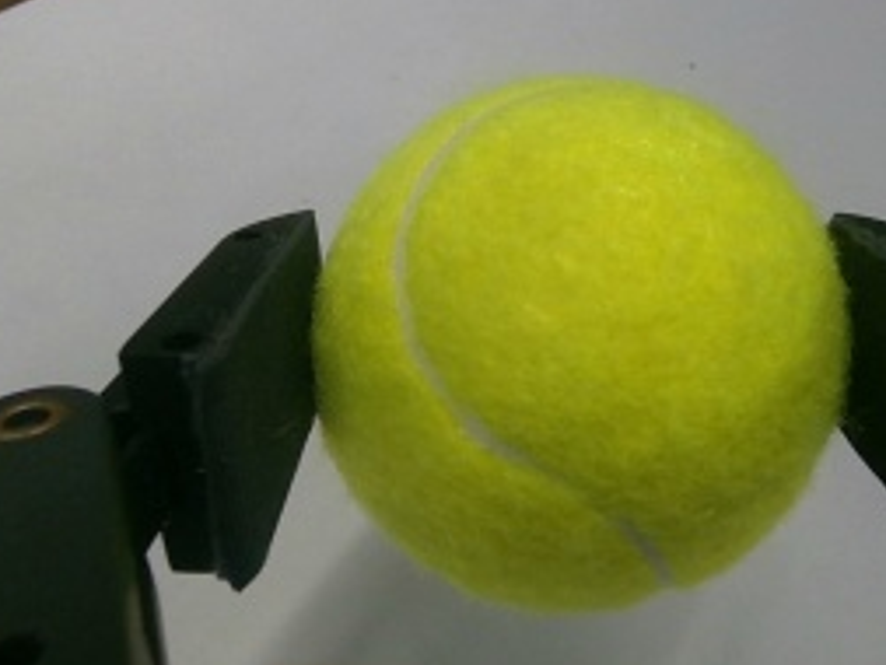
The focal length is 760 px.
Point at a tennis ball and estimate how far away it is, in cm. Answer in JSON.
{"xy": [579, 302], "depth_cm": 8.6}
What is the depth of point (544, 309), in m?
0.09
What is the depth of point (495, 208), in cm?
9.0
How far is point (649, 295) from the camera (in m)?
0.09
